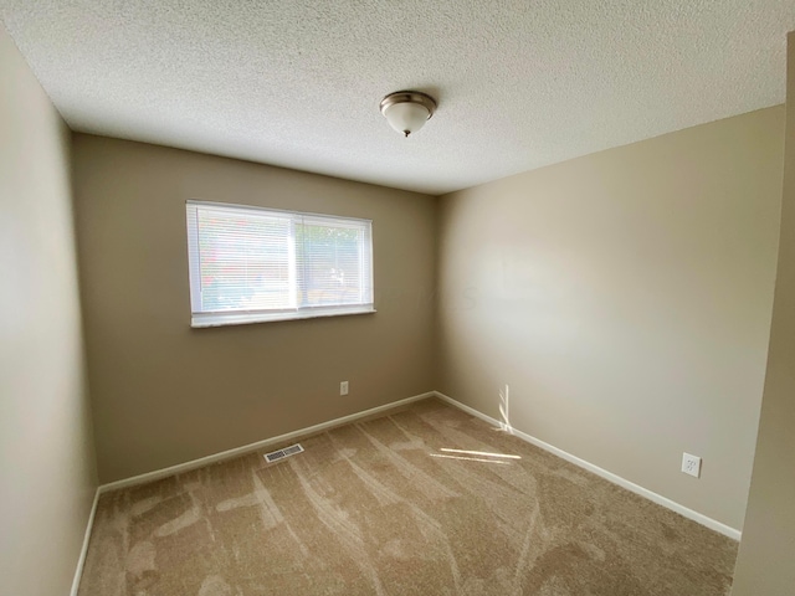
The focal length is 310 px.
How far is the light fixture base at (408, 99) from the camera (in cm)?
146.5
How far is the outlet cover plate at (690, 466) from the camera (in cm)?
183.4
